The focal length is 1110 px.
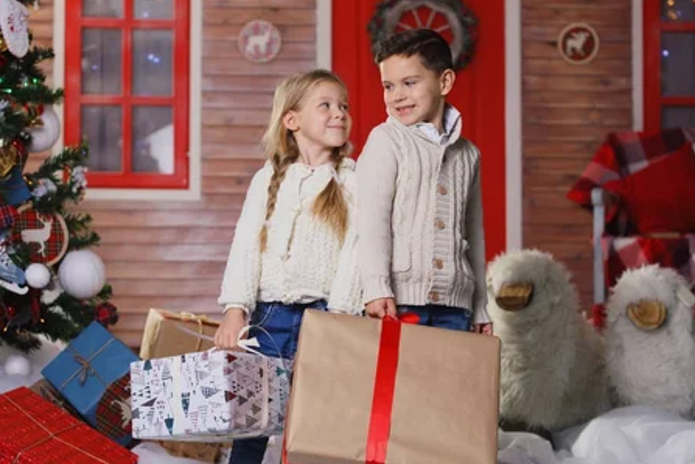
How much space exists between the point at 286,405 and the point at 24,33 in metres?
1.71

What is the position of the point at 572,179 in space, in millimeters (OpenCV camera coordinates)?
(1136, -262, 5597)

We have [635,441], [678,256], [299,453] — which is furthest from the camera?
[678,256]

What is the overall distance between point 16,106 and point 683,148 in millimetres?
3007

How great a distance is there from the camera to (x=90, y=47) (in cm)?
553

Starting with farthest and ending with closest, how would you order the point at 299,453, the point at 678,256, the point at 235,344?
the point at 678,256 > the point at 235,344 > the point at 299,453

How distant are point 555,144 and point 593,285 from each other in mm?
739

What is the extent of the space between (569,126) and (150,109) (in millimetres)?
2104

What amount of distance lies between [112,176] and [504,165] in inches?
76.5

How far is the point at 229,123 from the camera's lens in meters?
5.52

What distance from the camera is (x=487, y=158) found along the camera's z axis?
5.58m

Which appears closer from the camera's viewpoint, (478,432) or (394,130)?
(478,432)

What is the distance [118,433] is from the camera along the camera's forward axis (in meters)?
3.01

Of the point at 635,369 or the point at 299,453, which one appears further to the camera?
the point at 635,369

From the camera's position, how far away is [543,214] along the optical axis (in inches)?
220

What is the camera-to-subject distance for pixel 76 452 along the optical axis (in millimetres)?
2548

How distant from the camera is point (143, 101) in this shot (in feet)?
18.1

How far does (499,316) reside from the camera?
3.43 metres

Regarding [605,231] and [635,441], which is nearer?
[635,441]

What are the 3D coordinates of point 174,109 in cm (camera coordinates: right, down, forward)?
(-85, -60, 552)

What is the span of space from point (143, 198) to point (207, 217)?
326mm

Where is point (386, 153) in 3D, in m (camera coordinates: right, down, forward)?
(0.08, -0.17, 2.39)

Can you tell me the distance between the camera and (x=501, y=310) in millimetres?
3424
